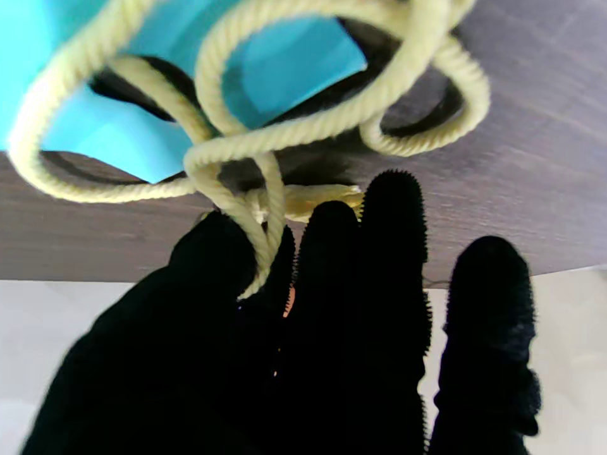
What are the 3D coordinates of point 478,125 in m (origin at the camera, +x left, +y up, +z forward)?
(-0.048, 0.028, 0.098)

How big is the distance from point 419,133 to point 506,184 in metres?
0.064

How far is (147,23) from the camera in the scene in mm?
59

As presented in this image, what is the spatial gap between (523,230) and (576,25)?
16.3 cm

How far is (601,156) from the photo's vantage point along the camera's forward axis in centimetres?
12.1

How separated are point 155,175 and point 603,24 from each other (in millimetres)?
110

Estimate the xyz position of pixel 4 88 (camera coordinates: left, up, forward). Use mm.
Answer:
(58, 27, 65)

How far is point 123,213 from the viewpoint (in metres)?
0.150

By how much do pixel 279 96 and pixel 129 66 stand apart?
0.099 ft

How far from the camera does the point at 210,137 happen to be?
8.4 cm

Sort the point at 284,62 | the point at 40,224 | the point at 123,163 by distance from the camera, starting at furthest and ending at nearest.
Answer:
the point at 40,224, the point at 123,163, the point at 284,62

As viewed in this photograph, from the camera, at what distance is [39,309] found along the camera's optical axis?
250 mm

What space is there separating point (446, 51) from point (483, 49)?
0.015 m

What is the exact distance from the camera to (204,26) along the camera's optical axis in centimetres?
6.2

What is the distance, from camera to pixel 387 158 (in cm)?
11.3

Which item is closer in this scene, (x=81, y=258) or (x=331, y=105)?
(x=331, y=105)

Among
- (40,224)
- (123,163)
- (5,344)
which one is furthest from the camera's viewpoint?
(5,344)

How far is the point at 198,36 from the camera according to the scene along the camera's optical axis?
6.3 centimetres

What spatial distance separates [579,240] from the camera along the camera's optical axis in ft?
0.760

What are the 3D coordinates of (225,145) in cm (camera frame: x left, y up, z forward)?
(1.7, 1.8, 7.6)

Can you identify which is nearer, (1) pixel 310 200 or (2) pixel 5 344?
(1) pixel 310 200

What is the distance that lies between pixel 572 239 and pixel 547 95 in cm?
18.6

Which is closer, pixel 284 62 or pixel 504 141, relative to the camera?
pixel 284 62
